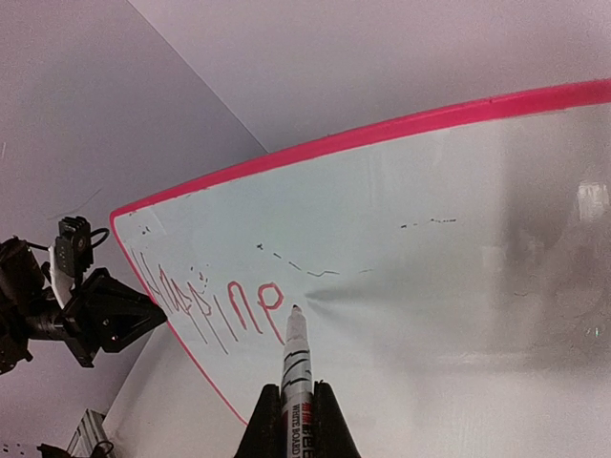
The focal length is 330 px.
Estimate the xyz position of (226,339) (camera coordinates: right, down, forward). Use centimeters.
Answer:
(-5.4, 8.3, 23.5)

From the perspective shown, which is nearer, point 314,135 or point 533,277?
point 533,277

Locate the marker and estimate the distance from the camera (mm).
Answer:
(296, 354), 110 mm

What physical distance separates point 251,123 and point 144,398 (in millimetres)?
618

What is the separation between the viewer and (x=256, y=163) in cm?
12.9

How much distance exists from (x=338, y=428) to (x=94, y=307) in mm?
287

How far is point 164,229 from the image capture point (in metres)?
0.202

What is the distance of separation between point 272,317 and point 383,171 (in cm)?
11.3

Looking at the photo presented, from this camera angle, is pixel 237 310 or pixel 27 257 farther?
pixel 27 257

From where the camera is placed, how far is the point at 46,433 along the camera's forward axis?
0.481 m

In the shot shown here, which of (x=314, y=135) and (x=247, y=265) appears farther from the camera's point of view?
(x=314, y=135)

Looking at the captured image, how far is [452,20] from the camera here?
0.292 meters

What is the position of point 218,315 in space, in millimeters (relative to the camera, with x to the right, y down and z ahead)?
(-57, 60, 221)

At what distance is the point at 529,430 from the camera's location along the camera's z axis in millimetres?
116

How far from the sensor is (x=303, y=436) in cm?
6.9

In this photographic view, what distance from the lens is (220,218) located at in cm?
16.1

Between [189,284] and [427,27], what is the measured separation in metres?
0.372

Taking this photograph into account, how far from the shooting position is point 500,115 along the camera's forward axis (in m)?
0.073
